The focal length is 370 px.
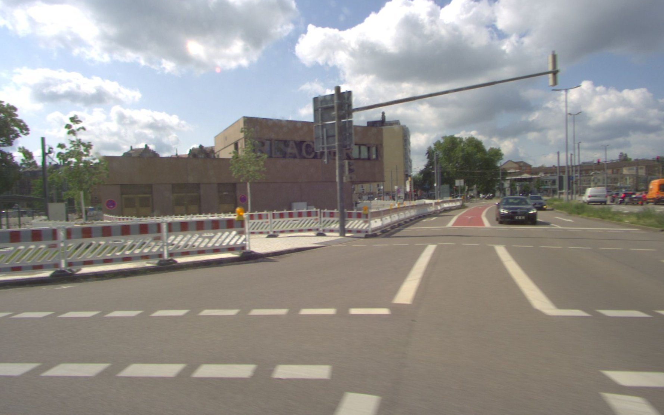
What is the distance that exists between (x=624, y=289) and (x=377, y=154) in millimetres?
28020

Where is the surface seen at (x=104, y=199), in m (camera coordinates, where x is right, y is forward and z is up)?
(-14.02, 22.23, 0.45)

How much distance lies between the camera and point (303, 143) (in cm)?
2936

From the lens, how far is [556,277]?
6661 millimetres

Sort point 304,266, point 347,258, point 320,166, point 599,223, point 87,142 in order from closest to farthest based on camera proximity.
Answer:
point 304,266, point 347,258, point 87,142, point 599,223, point 320,166

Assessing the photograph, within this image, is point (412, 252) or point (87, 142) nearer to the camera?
point (412, 252)

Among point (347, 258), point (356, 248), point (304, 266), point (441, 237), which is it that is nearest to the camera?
point (304, 266)

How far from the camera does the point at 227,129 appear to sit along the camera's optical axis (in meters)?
30.7

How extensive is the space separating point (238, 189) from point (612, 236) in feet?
70.4

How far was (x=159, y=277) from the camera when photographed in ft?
25.1

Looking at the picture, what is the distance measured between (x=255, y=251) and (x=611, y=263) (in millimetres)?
8442

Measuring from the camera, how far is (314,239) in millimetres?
14428

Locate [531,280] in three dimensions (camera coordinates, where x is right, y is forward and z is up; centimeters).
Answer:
(342, 638, -121)

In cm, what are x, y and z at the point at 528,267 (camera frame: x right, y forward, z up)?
(398, 754, -118)

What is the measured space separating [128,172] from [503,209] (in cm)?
2223

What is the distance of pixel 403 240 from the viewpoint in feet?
43.6

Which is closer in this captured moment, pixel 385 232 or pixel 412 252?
pixel 412 252

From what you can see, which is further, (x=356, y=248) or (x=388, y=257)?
(x=356, y=248)

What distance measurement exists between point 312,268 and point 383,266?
1.55 m

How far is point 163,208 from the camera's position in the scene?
23949 mm

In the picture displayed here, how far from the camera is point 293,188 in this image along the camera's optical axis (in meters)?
28.8

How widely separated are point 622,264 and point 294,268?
694 centimetres

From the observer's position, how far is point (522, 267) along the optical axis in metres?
7.61
